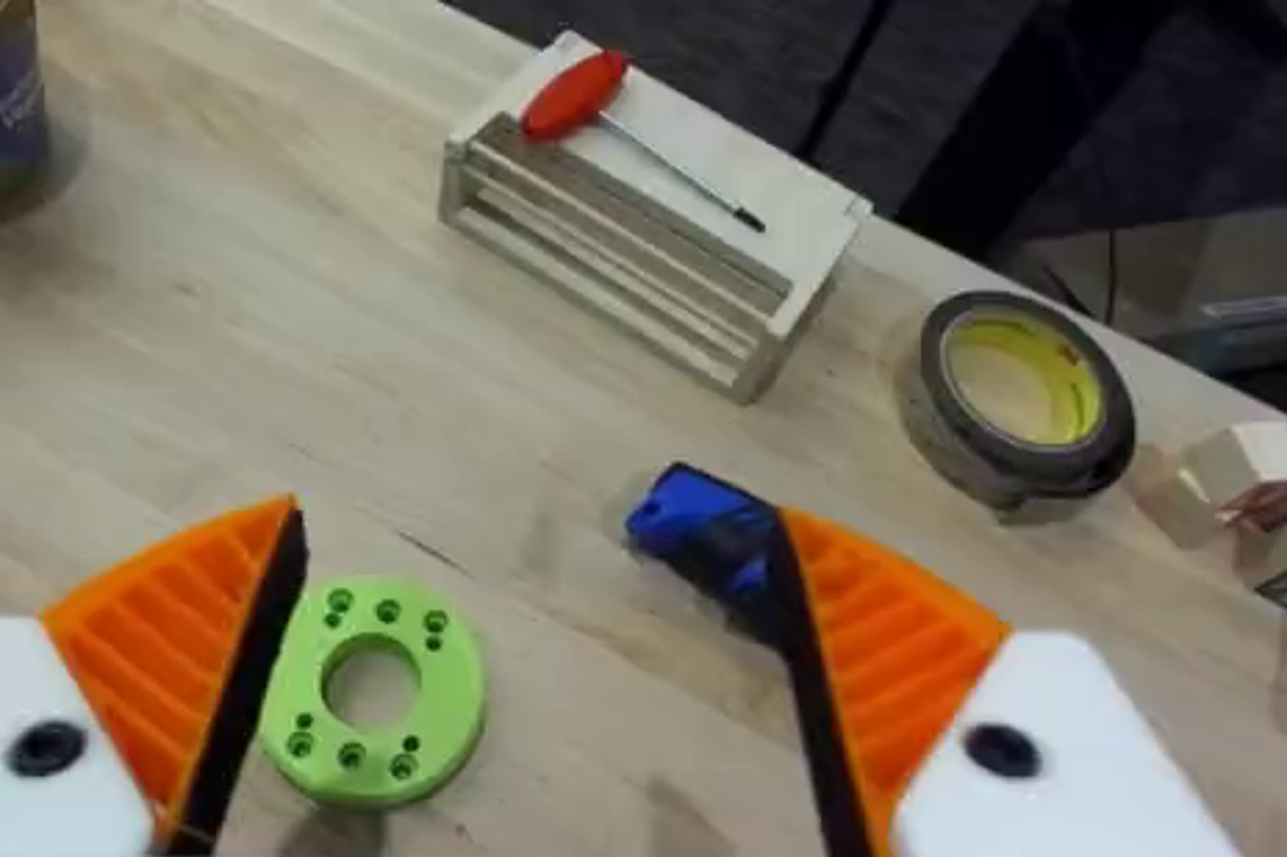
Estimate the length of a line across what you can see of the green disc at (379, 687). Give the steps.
Actual span ≈ 8.6 cm
Edges: (348, 806), (408, 583)
Span in the image = √((408 - 348)² + (806 - 583)²) = 231 px
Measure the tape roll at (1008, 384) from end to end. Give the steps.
Actual span ≈ 11.3 cm
Edges: (928, 316), (1101, 489)
Span in the image = √((1101 - 928)² + (489 - 316)²) = 245 px
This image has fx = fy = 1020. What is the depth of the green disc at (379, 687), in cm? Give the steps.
Depth = focal length · actual span / span in the image = 1020 · 8.6 / 231 = 38.0 cm
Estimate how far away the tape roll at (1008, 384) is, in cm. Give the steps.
Depth = focal length · actual span / span in the image = 1020 · 11.3 / 245 = 47.0 cm
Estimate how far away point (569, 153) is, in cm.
48.4
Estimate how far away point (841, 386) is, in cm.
50.8
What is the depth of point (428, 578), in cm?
42.4
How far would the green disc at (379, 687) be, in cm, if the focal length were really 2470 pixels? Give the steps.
Depth = focal length · actual span / span in the image = 2470 · 8.6 / 231 = 92.0 cm
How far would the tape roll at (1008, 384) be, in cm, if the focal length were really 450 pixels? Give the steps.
Depth = focal length · actual span / span in the image = 450 · 11.3 / 245 = 20.8 cm
